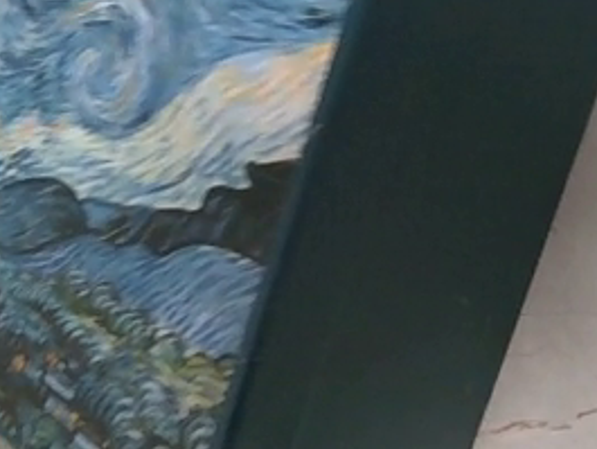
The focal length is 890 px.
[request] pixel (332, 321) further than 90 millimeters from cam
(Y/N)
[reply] Y
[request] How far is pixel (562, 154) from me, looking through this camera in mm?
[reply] 168
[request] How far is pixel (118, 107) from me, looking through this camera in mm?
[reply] 150
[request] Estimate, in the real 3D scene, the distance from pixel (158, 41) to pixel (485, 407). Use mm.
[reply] 95
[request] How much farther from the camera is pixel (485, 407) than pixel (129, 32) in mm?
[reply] 26
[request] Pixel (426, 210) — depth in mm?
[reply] 141
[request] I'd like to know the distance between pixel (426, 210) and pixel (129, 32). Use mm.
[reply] 58
